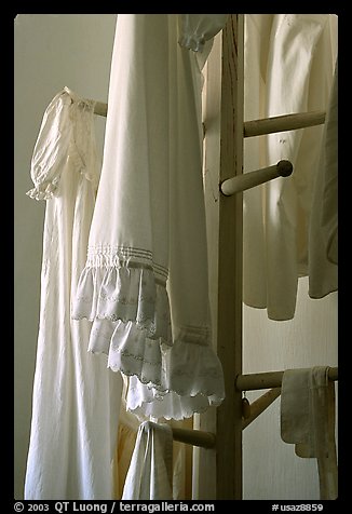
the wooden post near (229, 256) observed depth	2.8 meters.
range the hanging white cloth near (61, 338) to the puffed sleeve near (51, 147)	0.4 meters.
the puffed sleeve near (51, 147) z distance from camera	2.8 meters.
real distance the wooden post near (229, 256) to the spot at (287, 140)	0.4 meters.
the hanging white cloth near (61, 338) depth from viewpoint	2.8 meters.
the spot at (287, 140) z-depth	3.1 meters.
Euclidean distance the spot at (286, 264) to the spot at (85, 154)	0.5 meters.
